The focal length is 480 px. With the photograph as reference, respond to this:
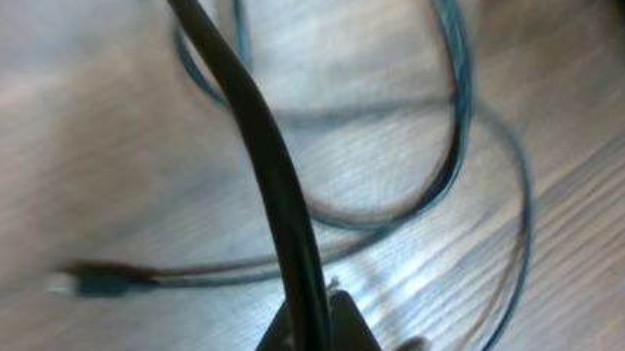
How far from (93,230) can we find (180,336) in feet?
0.225

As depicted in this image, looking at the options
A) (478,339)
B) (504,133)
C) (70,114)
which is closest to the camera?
(70,114)

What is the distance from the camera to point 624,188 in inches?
11.14

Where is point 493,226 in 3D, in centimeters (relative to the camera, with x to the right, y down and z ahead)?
(10.2, 2.9, 26.9)

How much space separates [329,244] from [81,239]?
0.117m

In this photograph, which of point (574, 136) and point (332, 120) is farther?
point (574, 136)

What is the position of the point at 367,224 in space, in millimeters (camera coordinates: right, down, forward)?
(29, 26, 252)

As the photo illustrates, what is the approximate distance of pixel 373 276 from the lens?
0.856 feet

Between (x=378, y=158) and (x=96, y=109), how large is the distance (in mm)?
134

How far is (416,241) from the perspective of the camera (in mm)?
261

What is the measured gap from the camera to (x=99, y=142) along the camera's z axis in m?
0.214

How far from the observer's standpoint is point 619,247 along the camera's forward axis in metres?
0.293

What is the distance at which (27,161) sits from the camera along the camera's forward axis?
0.690 feet

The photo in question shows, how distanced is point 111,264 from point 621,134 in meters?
0.286

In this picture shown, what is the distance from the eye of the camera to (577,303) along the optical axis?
297mm

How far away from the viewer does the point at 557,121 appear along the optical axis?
0.858 ft

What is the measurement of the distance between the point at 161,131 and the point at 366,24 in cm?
10.8

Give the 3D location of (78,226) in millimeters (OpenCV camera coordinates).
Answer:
(-106, 23, 222)

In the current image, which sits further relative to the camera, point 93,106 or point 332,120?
point 332,120

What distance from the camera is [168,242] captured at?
23.3cm

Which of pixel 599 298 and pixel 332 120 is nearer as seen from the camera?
pixel 332 120

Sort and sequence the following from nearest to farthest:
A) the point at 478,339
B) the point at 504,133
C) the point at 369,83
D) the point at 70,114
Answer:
the point at 70,114 → the point at 369,83 → the point at 504,133 → the point at 478,339

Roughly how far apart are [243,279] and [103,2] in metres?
0.144
